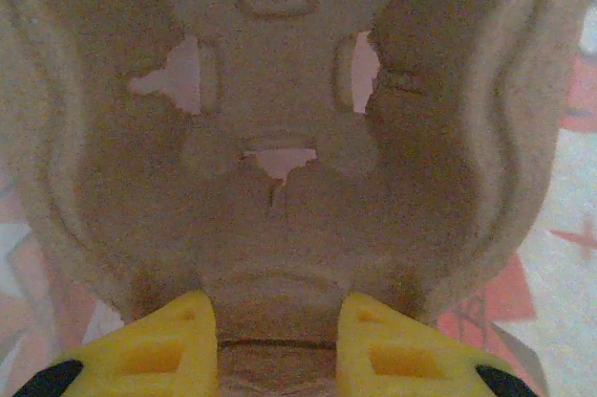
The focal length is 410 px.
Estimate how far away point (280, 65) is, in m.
0.112
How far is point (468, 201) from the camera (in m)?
0.081
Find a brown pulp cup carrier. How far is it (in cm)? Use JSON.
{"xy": [272, 128], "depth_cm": 11.6}
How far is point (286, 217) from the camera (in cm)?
9.9
